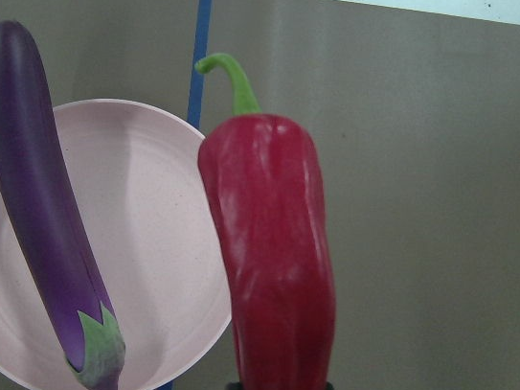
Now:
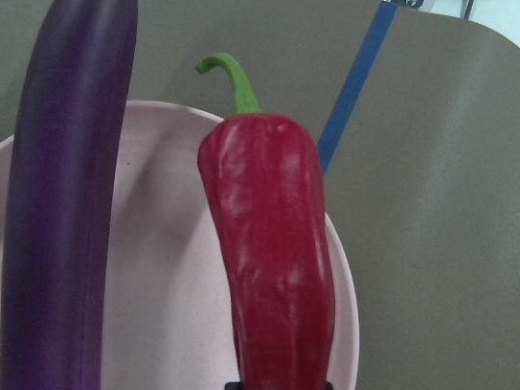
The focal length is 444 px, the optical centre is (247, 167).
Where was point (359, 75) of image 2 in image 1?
[202, 41]
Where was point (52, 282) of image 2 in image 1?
[51, 230]
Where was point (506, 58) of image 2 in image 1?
[292, 1]
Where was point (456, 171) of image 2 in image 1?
[281, 85]
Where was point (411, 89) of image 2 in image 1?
[238, 40]
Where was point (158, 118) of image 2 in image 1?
[76, 113]
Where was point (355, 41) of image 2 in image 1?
[192, 18]
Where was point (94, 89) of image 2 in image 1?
[31, 108]
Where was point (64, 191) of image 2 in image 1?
[37, 175]
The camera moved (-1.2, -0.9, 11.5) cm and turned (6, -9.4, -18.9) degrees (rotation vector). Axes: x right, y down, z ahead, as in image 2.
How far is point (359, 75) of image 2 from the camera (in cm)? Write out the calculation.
In image 1: (202, 41)
Lens distortion: small
With the camera's turn undone = (202, 41) rotated by (-6, 9.4, 18.9) degrees = (309, 93)
Parallax in x = 309 − 359 = -50 px
Pixels from centre = 309 − 247 = 62 px
Depth = (focal length × move right − pixels from centre × move ahead) ÷ parallax = (444 × (-1.2) − 62 × 11.5) ÷ (-50) = (-532.8 − 713) ÷ (-50) = -1245.8 ÷ (-50) = 24.9 cm
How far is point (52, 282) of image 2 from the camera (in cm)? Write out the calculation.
In image 1: (51, 230)
Lens distortion: small
With the camera's turn undone = (51, 230) rotated by (-6, 9.4, 18.9) degrees = (113, 220)
Parallax in y = 220 − 282 = -62 px
Pixels from centre = 220 − 167 = 53 px
Depth = (focal length × move down − pixels from centre × move ahead) ÷ parallax = (444 × (-0.9) − 53 × 11.5) ÷ (-62) = (-399.6 − 609.5) ÷ (-62) = -1009.1 ÷ (-62) = 16.3 cm
